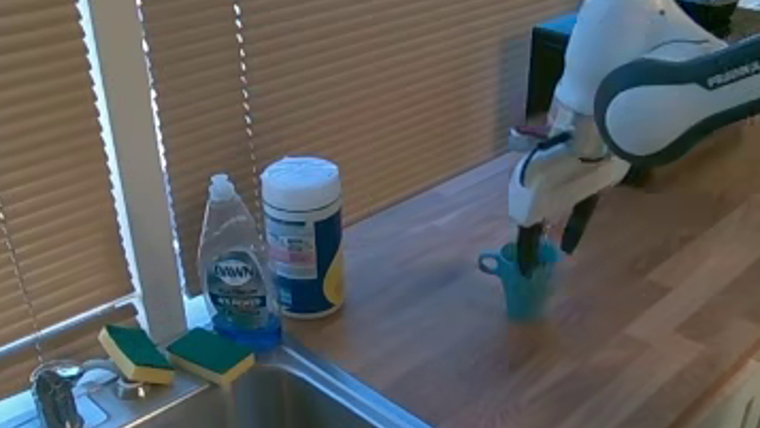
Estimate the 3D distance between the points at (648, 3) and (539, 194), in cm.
21.7
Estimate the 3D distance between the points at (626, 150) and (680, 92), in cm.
7.0
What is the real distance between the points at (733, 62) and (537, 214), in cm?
27.5
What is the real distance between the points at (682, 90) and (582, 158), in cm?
19.9
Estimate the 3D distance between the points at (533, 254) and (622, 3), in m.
0.300
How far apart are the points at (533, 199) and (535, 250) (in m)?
0.102
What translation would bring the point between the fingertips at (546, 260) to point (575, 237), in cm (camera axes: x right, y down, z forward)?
3.8, -2.9, 0.5
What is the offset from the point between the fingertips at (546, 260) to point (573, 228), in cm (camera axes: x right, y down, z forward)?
3.5, -3.9, 0.3
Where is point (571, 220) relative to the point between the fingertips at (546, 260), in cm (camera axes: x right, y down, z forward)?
3.2, -5.0, 0.1
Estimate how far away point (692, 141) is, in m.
0.758
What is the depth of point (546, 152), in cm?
90.5
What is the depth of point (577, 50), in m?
0.869
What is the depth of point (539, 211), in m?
0.935
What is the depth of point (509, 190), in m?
0.928
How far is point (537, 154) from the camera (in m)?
0.899
